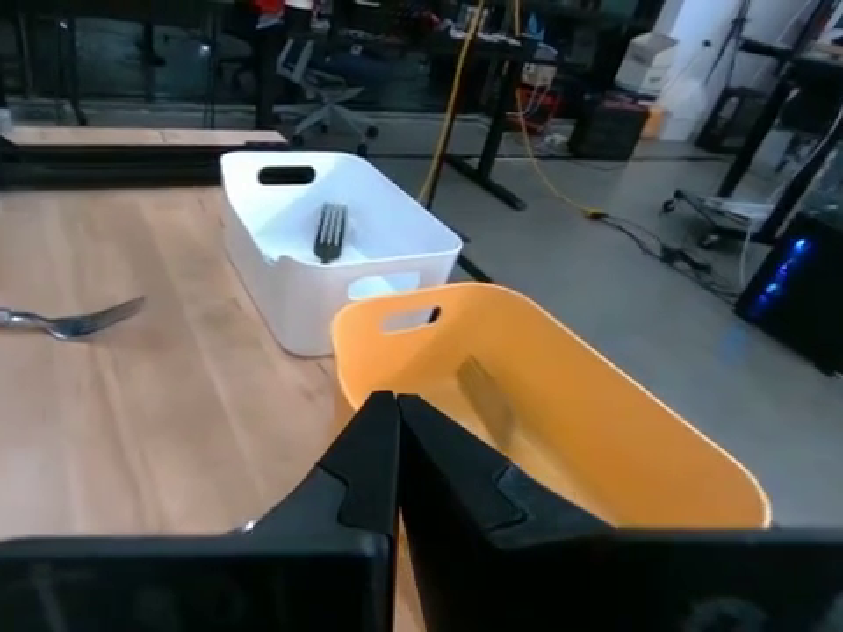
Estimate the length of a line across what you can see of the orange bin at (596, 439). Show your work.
Physical span: about 21.6 cm
Edges: (334, 323), (754, 478)
Span in the image = sqrt((754 - 334)^2 + (478 - 323)^2) = 448 px
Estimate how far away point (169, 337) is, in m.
0.40
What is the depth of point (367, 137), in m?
3.58
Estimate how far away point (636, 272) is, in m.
2.71
